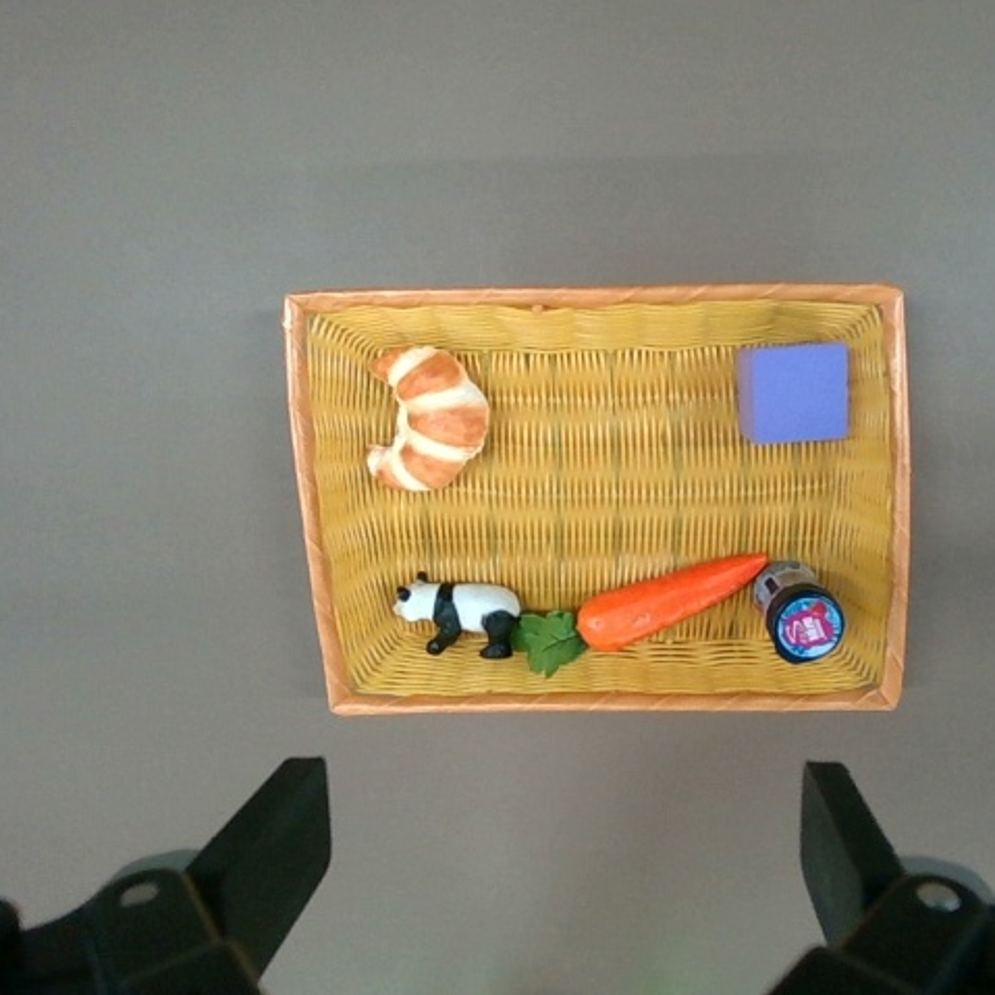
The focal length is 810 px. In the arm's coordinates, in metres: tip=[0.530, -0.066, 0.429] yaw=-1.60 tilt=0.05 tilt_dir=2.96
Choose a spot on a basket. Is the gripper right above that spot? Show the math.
Basket: pixel (615, 476)
Spot straight below the gripper: (606, 511)
Error right in the image: about 0.007 m
Error up in the image: about 0.025 m
Image right, in the arm's axes = (cos(yaw), sin(yaw)) = (cos(-1.60), sin(-1.60)) = (-0.029, -1.000)
Image up, in the arm's axes = (-sin(yaw), cos(yaw)) = (1.000, -0.029)
Move = error right * image right + error up * image up = 0.007 * (-0.029, -1.000) + 0.025 * (1.000, -0.029) = (0.025, -0.008) m
New position = tip + move = (0.530, -0.066) + (0.025, -0.008) = (0.555, -0.074) m
Distance to move = sqrt(0.025^2 + (-0.008)^2) = 0.026 m
Lined up (within 0.02 m)? 0.026 >= 0.02, so no
